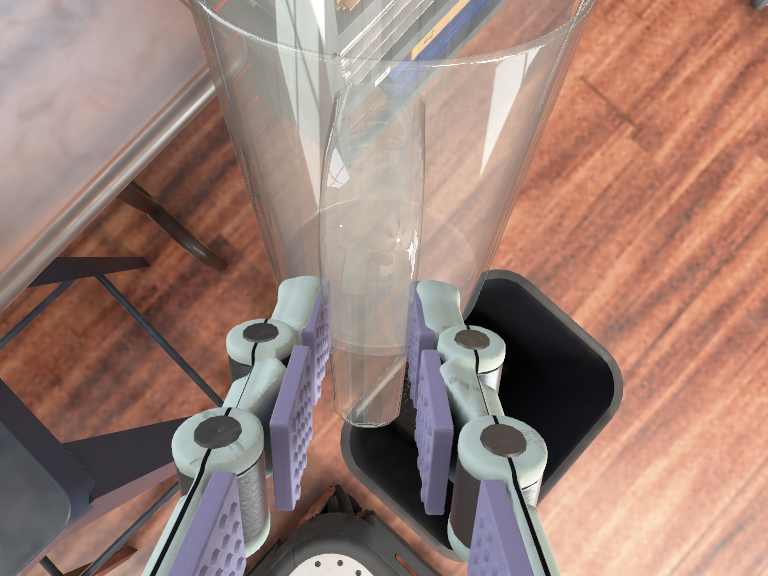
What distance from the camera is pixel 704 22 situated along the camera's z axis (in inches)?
43.98

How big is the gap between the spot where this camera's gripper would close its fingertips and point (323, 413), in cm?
93.9

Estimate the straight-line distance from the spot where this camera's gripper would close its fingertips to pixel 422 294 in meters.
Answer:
0.020

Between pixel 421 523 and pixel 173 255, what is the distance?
27.27 inches

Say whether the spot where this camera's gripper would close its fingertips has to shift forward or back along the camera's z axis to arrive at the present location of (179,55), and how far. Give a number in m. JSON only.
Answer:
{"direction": "forward", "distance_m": 0.206}

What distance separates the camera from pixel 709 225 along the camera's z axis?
3.565 feet

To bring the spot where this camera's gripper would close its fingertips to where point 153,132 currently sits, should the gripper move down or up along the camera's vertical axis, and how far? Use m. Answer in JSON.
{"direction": "up", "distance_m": 0.112}

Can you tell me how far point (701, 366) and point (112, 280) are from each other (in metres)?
1.142

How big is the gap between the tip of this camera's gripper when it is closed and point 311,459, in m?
0.959

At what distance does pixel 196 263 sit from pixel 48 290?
283mm

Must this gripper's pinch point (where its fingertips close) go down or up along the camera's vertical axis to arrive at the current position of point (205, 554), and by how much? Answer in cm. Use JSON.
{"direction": "down", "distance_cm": 2.0}

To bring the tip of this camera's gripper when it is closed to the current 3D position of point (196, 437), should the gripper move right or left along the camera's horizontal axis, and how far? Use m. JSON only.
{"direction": "left", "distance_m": 0.027}

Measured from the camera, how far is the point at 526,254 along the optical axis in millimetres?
1075

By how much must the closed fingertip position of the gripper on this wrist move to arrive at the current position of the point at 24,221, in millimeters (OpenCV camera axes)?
(-214, -56, 197)

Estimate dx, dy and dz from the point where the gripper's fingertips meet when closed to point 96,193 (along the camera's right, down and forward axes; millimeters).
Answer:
(-172, -74, 201)

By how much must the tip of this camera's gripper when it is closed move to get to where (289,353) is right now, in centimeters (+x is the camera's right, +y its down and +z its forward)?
(-1.6, -0.1, -1.9)

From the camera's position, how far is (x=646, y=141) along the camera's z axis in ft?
3.597

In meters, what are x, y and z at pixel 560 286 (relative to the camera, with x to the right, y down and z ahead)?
(0.342, -0.003, 1.072)

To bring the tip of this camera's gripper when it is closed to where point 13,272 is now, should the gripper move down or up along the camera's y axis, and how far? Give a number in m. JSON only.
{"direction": "up", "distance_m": 0.025}

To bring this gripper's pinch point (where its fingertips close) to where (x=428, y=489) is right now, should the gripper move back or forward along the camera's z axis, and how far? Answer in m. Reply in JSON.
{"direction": "back", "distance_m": 0.035}
